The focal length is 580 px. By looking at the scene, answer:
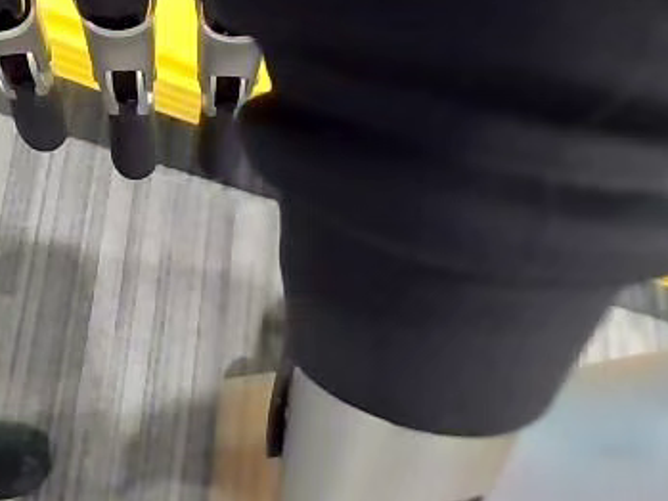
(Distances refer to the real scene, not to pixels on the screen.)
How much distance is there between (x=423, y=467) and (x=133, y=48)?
12.5 centimetres

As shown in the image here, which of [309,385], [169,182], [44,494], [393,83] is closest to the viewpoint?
[393,83]

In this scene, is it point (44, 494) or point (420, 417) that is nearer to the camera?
point (420, 417)

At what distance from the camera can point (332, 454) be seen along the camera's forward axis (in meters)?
0.078

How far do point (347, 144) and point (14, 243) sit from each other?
59.4 cm

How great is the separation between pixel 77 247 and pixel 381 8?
0.604 meters

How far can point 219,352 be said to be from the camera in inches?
25.49

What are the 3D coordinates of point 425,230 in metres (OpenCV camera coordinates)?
(0.009, -0.002, 0.061)

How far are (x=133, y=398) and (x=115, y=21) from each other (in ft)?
1.718

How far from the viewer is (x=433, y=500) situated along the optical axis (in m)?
0.080

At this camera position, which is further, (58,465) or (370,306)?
(58,465)

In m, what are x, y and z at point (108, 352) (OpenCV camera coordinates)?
(-0.239, 0.109, 0.581)

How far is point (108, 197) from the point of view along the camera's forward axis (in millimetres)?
618

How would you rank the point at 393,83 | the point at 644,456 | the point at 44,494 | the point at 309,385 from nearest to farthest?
the point at 393,83 → the point at 309,385 → the point at 644,456 → the point at 44,494

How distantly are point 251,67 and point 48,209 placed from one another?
0.520m

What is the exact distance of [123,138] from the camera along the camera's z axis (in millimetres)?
181

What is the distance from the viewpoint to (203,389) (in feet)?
2.060

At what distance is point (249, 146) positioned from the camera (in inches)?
2.73

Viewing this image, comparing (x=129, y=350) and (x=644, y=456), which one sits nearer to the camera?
(x=644, y=456)

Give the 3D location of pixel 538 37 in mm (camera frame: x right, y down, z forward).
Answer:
(17, -18, 51)

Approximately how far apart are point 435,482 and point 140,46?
126mm

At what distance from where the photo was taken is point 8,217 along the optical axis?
1.828 feet

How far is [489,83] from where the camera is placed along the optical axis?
0.178 ft
